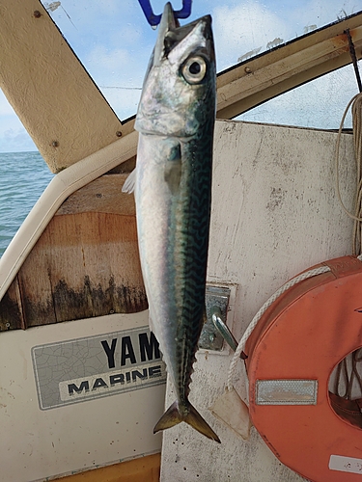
The range from the camera to the metal bracket seen at (212, 309) is 5 feet.
